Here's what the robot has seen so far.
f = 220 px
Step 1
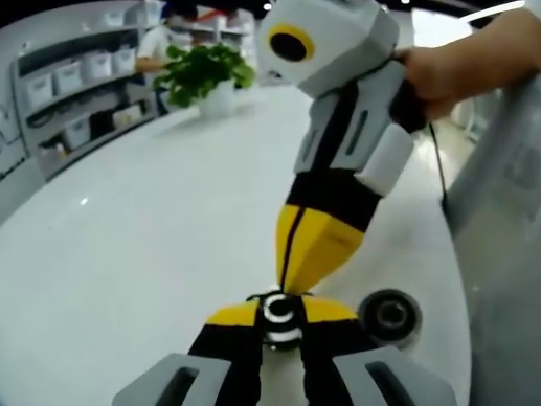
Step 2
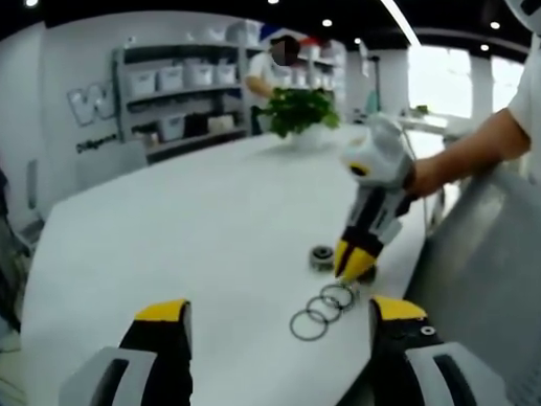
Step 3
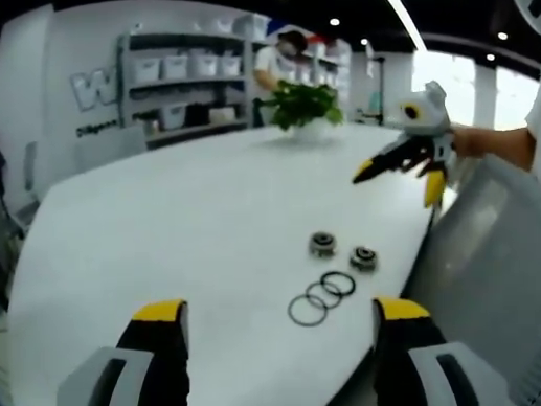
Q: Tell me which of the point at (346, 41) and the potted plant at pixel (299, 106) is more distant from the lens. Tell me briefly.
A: Farther: the point at (346, 41)
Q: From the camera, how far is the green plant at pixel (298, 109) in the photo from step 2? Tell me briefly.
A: Looks like 87.0 centimetres.
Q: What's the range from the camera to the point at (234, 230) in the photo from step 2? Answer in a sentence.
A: I'd say 43.9 centimetres.
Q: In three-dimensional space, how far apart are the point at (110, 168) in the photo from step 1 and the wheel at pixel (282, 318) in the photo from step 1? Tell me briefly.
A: approx 59.1 centimetres
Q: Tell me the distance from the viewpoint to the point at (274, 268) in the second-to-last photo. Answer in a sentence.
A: That's 33.0 centimetres.
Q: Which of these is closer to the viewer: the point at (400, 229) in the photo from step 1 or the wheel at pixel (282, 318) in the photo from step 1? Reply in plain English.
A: Should be the wheel at pixel (282, 318) in the photo from step 1.
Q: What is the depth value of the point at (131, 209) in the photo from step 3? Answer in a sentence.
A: That's 45.8 centimetres.
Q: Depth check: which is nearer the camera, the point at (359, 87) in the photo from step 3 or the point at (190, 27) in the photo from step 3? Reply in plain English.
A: The point at (190, 27) in the photo from step 3, it seems.
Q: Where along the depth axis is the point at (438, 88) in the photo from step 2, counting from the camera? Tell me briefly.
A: Approximately 318.9 centimetres.
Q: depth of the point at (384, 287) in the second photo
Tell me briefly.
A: About 26.5 centimetres from the camera.
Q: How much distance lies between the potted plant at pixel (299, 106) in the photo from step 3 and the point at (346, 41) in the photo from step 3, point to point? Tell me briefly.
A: About 456.7 centimetres.
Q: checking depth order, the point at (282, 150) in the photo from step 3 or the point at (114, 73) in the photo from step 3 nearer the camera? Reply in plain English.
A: The point at (282, 150) in the photo from step 3, I think.
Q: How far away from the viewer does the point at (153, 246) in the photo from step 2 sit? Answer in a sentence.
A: It's about 40.2 centimetres away.
